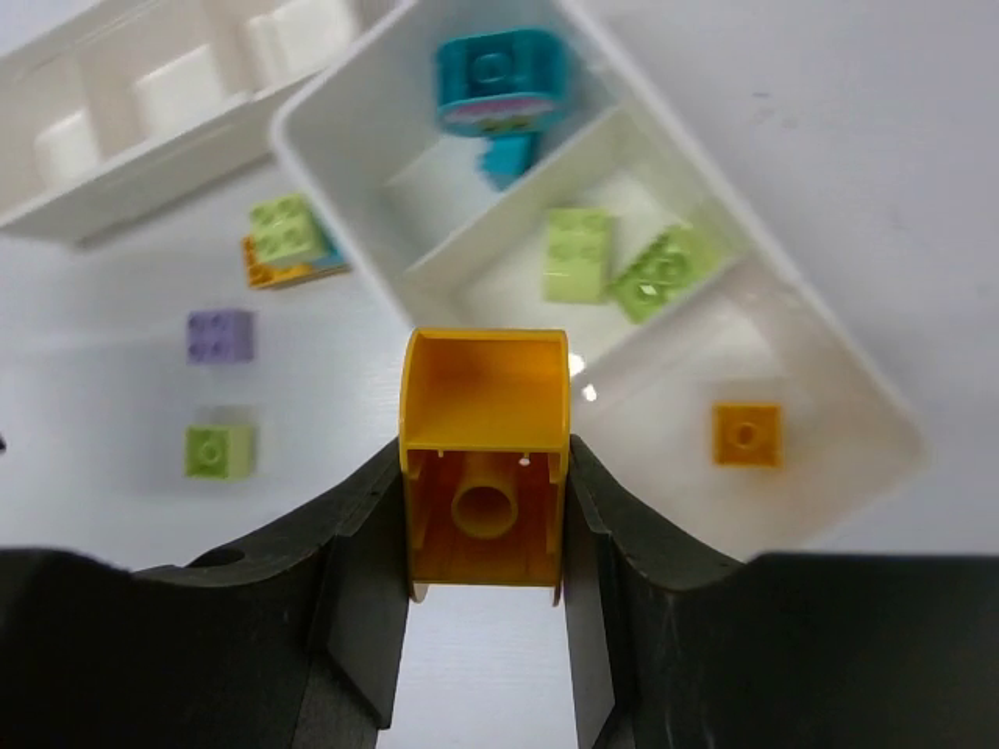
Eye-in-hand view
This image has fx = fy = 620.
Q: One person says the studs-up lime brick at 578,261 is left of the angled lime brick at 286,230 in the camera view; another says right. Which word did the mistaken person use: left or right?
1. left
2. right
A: 1. left
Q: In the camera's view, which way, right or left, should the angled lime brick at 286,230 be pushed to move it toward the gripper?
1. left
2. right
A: 2. right
